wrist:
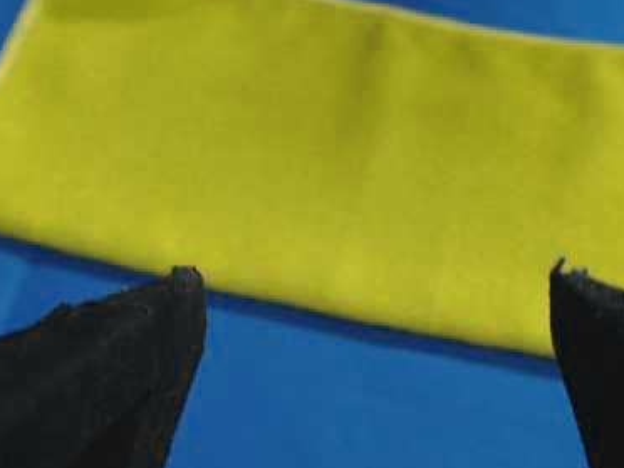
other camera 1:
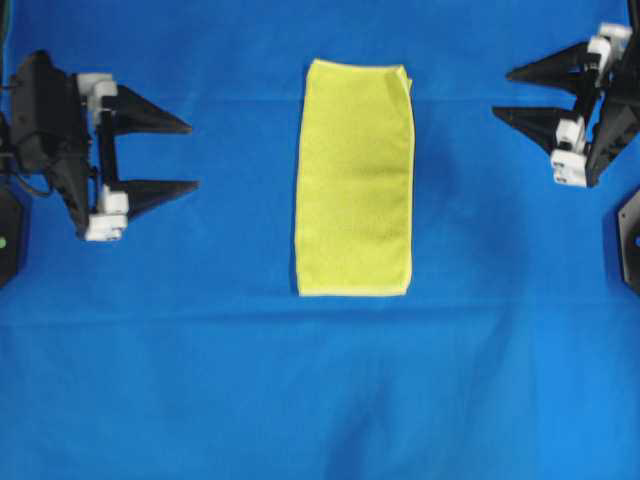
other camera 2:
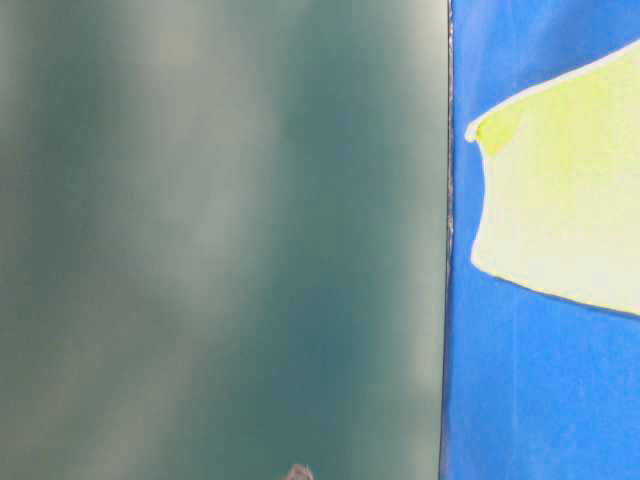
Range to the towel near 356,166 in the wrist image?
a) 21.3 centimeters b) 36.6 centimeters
b) 36.6 centimeters
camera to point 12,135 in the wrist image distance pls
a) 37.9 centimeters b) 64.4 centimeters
a) 37.9 centimeters
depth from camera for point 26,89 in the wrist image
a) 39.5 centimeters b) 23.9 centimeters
a) 39.5 centimeters
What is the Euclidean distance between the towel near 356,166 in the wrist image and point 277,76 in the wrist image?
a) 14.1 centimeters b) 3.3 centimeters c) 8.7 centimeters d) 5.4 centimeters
d) 5.4 centimeters
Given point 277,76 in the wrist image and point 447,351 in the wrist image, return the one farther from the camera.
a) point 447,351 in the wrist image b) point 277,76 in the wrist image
b) point 277,76 in the wrist image
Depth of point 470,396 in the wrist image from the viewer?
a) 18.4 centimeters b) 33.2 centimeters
b) 33.2 centimeters
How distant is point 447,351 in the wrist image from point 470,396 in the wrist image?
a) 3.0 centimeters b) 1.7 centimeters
b) 1.7 centimeters
